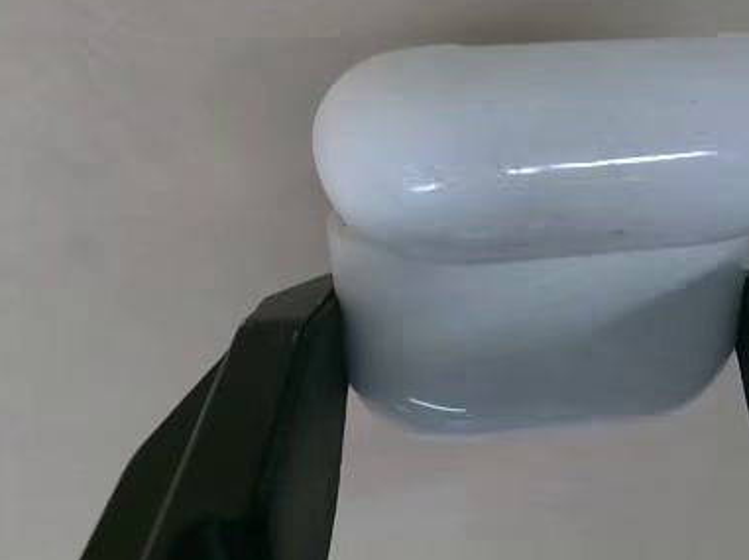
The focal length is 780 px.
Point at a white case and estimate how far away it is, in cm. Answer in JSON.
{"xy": [567, 248], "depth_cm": 8.1}
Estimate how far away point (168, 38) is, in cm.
9.4
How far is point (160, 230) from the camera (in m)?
0.099
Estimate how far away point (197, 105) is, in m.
0.096
